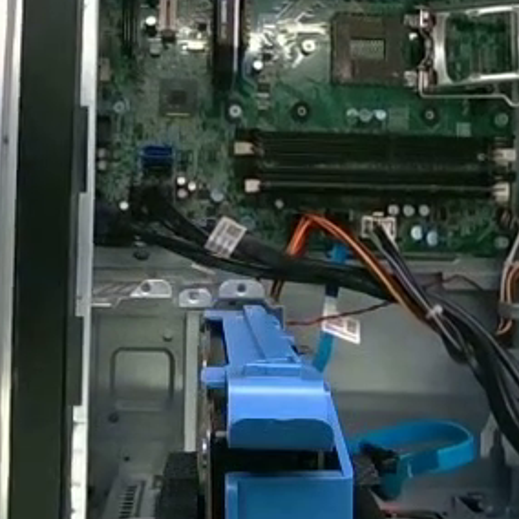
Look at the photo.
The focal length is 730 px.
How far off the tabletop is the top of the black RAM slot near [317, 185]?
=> Approx. 3.4 cm
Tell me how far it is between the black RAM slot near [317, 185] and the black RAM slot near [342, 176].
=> Approx. 1.6 cm
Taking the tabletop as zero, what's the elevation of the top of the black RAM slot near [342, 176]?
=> Approx. 3.0 cm
